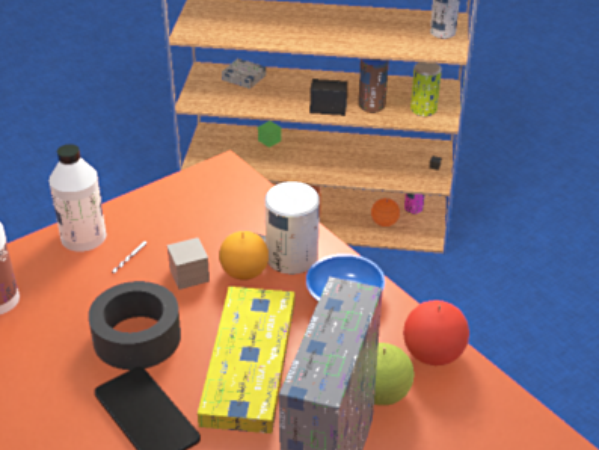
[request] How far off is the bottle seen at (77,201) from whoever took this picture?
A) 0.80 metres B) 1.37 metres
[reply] B) 1.37 metres
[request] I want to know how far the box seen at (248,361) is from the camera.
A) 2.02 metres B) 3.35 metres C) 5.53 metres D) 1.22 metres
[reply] D) 1.22 metres
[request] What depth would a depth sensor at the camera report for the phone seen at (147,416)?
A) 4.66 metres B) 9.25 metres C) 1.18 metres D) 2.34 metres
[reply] C) 1.18 metres
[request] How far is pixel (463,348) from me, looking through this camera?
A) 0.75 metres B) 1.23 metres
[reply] B) 1.23 metres
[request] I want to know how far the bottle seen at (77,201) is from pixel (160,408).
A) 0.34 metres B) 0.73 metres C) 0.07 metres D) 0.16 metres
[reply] A) 0.34 metres
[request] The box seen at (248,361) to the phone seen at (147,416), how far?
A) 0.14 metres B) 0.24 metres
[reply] A) 0.14 metres
